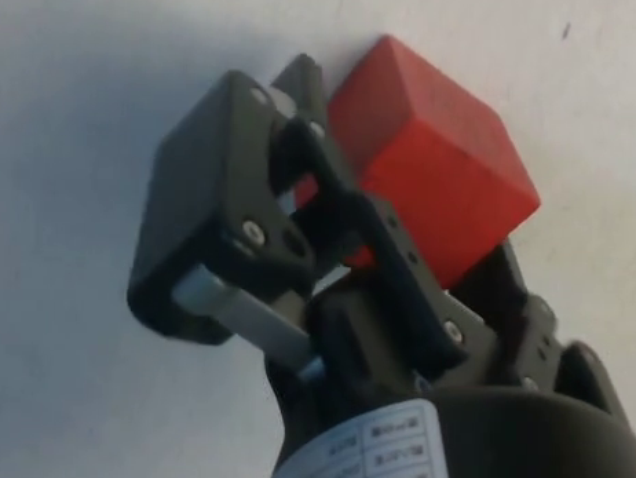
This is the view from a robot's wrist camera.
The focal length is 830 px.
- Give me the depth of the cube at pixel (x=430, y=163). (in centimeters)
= 22.4
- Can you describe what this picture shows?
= A black robotic gripper with jointed fingers is positioned around a red block over a pale, plain surface.
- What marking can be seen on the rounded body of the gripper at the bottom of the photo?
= It has a pale label with a grid of lines and small dark print.
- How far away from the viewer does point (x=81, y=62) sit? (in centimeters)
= 25.5
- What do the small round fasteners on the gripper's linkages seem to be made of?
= They seem to be made of metal.
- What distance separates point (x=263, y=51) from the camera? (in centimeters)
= 25.8
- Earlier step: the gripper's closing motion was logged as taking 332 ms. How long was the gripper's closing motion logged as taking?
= It was logged as taking 332 ms.
